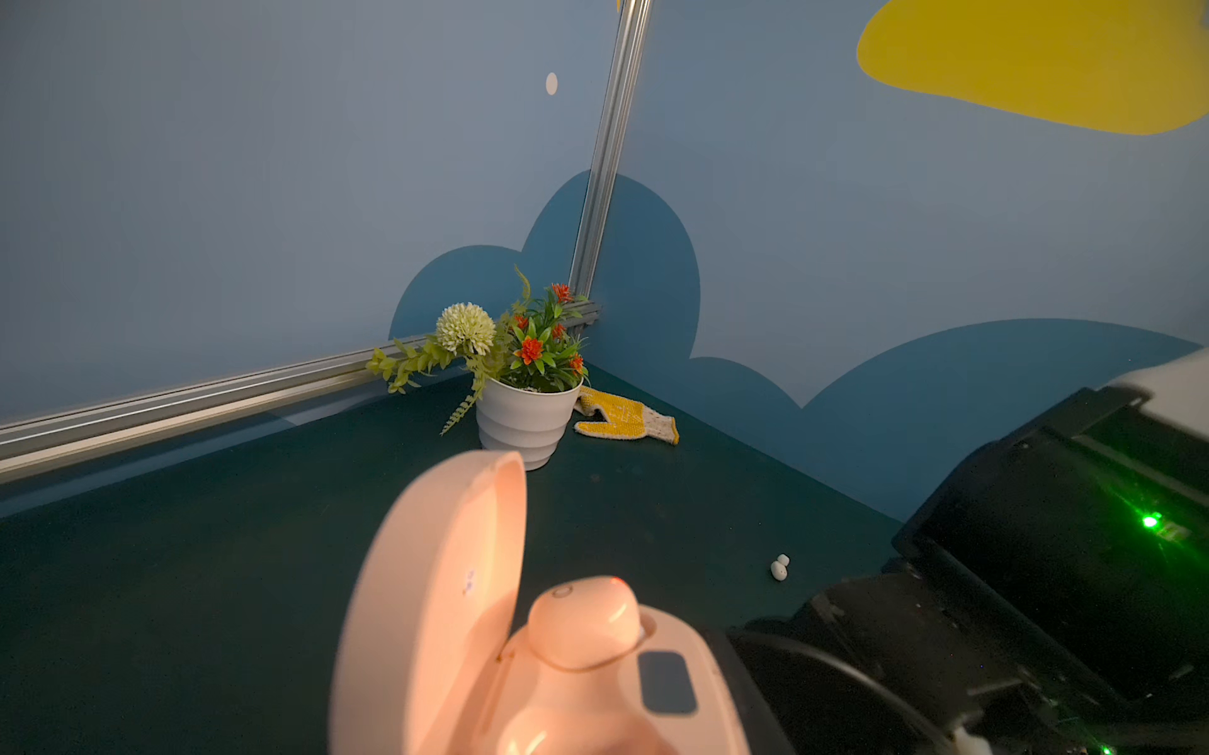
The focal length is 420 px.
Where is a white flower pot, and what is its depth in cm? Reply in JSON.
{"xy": [522, 418], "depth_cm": 46.9}
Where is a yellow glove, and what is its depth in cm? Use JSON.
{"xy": [631, 420], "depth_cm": 67.8}
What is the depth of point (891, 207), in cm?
59.0
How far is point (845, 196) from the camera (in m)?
0.611
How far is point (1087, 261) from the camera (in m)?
0.516
